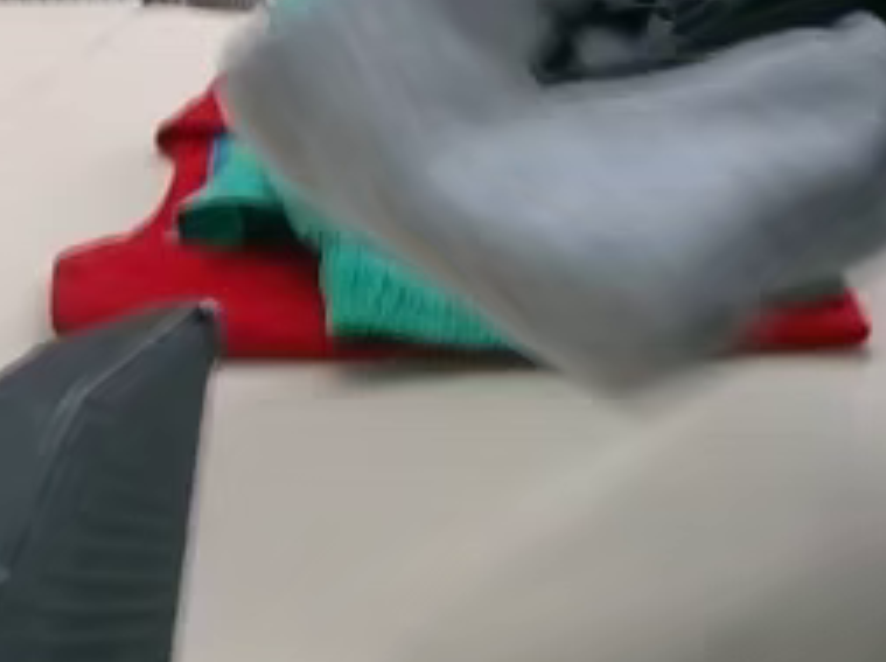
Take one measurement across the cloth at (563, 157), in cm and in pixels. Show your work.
True span: about 10.4 cm
Edge pixels: (224, 70), (885, 241)
Span in pixels = sqrt((885 - 224)^2 + (241 - 70)^2) = 683 px
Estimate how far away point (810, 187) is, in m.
0.202
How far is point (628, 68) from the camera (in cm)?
22.4
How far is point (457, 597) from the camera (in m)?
0.289
